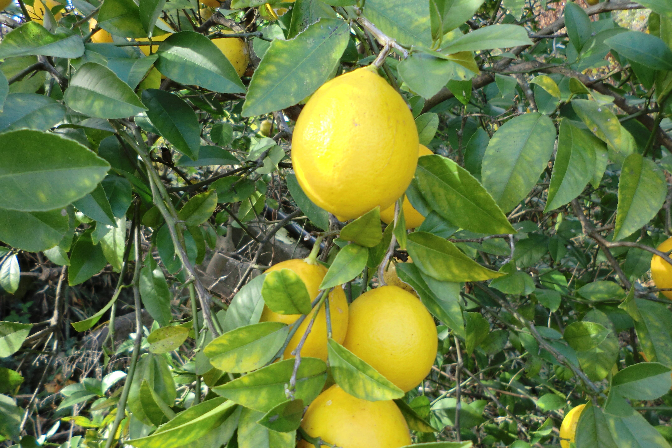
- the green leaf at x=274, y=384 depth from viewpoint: 11.5 inches
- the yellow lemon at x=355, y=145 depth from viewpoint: 11.8 inches
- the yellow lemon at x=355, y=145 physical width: 2.9 inches
